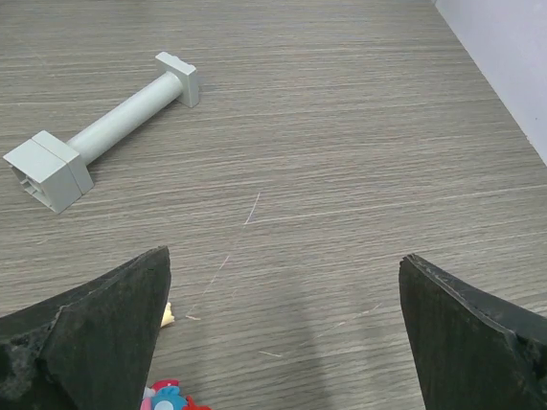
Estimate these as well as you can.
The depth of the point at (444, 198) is 11 inches.
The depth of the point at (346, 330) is 9 inches.
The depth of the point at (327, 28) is 16 inches.
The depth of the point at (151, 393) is 7 inches.
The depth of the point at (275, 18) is 16 inches.
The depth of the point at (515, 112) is 15 inches.
